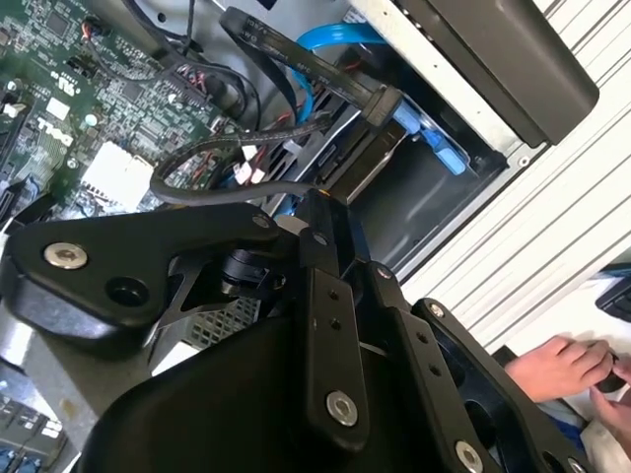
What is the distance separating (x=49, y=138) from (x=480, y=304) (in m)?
0.438

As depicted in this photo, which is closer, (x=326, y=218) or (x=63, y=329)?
(x=63, y=329)

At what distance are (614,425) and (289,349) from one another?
2.607ft

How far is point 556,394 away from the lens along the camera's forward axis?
0.603 m

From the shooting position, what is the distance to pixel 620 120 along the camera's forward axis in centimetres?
33.6

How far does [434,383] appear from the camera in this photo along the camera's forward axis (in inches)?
3.13

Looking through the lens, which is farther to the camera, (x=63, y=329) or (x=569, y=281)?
(x=569, y=281)

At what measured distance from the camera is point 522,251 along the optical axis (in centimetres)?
39.7

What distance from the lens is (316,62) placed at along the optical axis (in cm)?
13.2

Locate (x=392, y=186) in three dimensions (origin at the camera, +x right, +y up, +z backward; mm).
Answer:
(54, 33, -266)

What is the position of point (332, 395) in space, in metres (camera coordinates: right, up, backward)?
(0.003, -0.027, -0.066)

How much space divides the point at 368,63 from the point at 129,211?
0.240 meters

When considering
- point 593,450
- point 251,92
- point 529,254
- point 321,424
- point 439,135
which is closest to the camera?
point 321,424

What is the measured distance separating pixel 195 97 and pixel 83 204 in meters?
0.136

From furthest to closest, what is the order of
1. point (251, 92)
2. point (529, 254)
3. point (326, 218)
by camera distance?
1. point (529, 254)
2. point (251, 92)
3. point (326, 218)

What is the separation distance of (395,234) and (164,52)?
0.214 metres

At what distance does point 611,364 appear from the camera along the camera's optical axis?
0.597m

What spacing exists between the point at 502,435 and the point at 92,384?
87 millimetres

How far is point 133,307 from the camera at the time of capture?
67mm

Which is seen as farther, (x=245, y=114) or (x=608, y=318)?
(x=608, y=318)

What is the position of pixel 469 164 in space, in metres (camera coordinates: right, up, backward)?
(0.077, 0.035, -0.193)

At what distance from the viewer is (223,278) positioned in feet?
0.351

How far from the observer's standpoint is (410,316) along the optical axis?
0.331 ft
